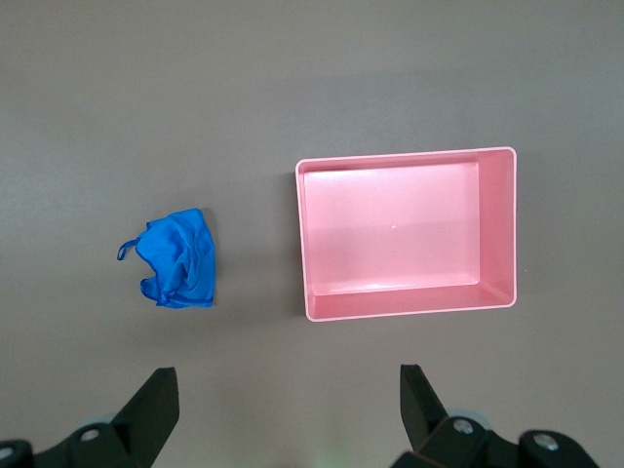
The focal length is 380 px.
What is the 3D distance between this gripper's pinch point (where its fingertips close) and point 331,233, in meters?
0.50

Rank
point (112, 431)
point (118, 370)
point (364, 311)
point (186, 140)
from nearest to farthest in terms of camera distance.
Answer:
1. point (112, 431)
2. point (364, 311)
3. point (186, 140)
4. point (118, 370)

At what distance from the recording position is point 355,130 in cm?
63.2

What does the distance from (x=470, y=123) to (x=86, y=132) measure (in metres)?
0.65

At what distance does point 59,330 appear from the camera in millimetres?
666

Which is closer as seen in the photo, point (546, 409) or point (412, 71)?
point (412, 71)

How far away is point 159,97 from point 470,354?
0.70 m

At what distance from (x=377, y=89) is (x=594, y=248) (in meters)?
0.47

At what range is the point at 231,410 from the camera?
2.266 ft

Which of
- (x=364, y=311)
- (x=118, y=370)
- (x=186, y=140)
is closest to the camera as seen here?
(x=364, y=311)

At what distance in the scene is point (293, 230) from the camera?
25.65 inches

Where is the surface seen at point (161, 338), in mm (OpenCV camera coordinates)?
(-274, 185, 673)

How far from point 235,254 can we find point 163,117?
259 millimetres

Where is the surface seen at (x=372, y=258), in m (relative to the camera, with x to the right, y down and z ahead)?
(0.102, 0.041, 0.660)

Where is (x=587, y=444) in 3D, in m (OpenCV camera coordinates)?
(0.519, 0.396, 0.711)

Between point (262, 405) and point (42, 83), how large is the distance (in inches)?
26.29

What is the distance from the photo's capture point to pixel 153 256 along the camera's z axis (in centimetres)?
62.8

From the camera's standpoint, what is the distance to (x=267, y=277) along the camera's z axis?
0.66m

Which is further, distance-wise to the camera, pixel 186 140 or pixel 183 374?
pixel 183 374

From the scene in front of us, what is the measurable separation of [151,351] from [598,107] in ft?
2.90

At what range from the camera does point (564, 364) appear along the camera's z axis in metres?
0.69

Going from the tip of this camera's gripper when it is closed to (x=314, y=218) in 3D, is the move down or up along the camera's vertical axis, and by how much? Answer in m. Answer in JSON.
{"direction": "up", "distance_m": 0.088}

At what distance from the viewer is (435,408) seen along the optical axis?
116mm

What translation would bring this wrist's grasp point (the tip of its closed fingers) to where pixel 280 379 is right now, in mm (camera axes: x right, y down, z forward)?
(-51, 203, 521)

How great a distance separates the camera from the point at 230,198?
644mm

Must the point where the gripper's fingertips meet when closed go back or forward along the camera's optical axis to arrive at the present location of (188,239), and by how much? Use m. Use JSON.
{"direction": "forward", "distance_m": 0.456}
